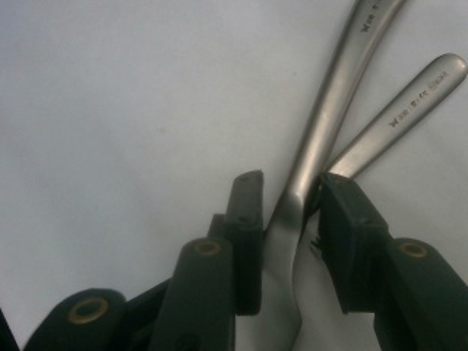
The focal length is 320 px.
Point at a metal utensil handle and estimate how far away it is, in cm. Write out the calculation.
Position in the image: (442, 76)
Opposite edges: (386, 106), (410, 129)
Size in the image = √((410 − 386)² + (129 − 106)²) = 33 px
True size ≈ 1.2 cm
Distance = focal length × true size / size in the image = 320 × 1.2 / 33 = 11.6 cm
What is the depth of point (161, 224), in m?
0.120
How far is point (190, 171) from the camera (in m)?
0.122
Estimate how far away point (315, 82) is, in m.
0.123
